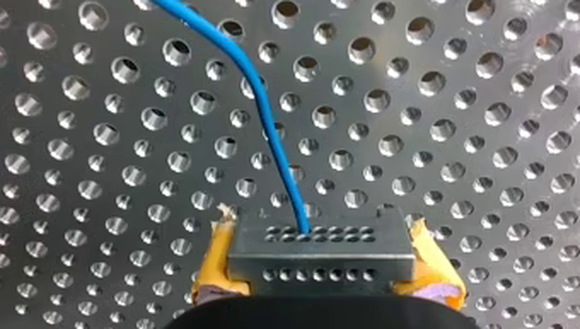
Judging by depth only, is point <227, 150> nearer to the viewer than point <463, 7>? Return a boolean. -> False
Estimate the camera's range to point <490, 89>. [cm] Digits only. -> 18.2
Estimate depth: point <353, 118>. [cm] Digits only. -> 19.0
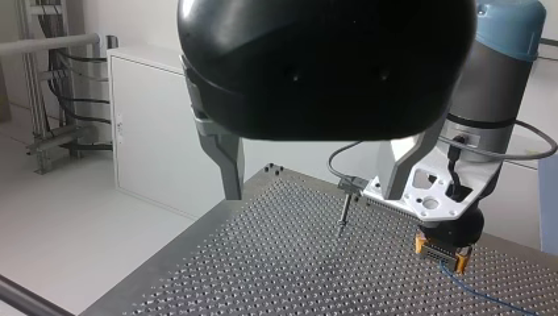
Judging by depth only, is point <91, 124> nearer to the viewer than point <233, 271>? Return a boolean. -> False
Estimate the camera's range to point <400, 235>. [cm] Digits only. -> 84.9
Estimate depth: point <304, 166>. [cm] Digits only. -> 157.0
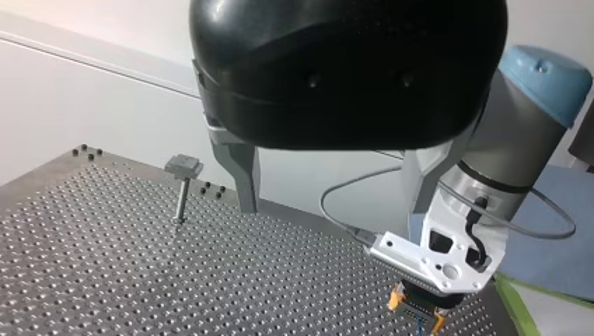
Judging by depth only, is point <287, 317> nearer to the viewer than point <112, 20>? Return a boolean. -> True
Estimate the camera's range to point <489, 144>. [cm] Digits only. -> 36.7
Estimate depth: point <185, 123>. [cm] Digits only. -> 126.1
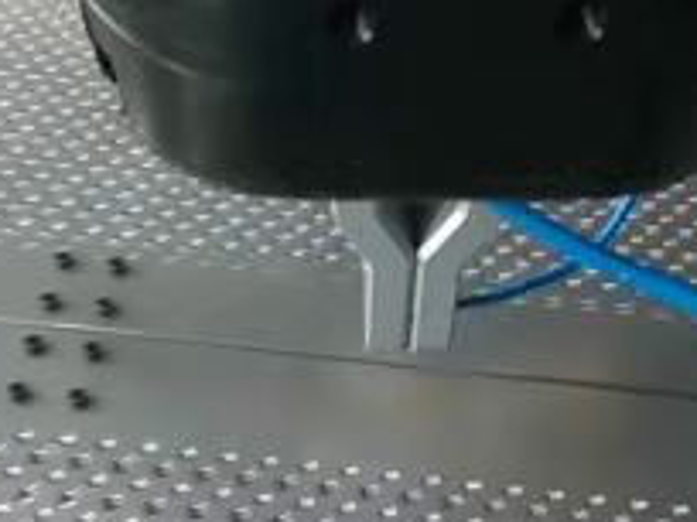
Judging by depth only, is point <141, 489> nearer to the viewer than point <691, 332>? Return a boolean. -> True
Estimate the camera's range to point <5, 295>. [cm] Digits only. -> 56.4
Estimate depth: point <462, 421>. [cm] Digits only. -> 52.9
